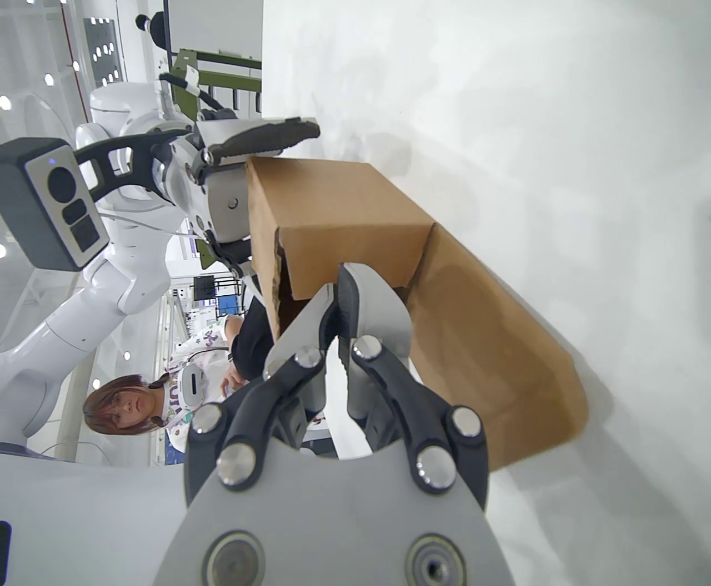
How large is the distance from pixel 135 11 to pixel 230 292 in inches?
206.84

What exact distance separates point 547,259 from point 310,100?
26.1cm

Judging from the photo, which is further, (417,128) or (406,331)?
(417,128)

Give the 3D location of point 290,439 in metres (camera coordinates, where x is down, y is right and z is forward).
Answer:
(0.048, -0.018, 0.076)

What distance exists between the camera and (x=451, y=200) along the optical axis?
11.7 centimetres

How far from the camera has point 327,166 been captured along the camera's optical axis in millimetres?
158

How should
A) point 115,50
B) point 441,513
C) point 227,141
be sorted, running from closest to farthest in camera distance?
point 441,513
point 227,141
point 115,50

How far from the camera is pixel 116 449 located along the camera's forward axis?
348.8 cm

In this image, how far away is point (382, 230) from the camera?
0.383 ft

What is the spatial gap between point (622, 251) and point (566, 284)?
18 millimetres

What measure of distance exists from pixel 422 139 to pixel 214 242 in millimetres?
159

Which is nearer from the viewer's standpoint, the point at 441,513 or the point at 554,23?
the point at 441,513

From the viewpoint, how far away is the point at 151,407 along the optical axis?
890 millimetres

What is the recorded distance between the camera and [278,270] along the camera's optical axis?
0.11 meters

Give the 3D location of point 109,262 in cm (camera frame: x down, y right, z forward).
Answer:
(-2.3, -37.8, 39.6)

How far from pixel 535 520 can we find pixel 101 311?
23.52 inches

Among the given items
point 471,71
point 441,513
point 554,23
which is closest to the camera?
point 441,513

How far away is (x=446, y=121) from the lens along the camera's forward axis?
0.373 ft

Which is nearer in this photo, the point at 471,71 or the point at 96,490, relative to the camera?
the point at 471,71

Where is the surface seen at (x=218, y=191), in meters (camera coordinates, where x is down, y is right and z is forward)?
(-0.058, -0.088, 0.174)

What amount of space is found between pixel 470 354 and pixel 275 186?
118mm

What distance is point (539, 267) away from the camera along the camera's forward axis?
8.7 cm

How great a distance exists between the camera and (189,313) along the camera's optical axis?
564.4cm
